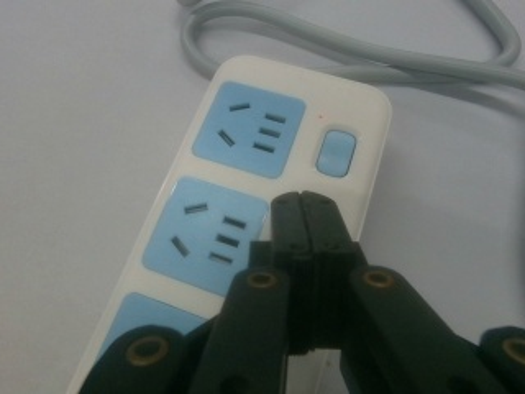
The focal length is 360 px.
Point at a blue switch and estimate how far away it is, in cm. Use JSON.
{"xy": [335, 151], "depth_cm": 12.5}
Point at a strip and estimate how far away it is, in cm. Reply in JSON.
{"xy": [250, 179], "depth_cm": 12.3}
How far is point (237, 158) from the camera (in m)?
0.13
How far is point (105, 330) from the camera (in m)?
0.11
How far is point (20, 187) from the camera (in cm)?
15.8
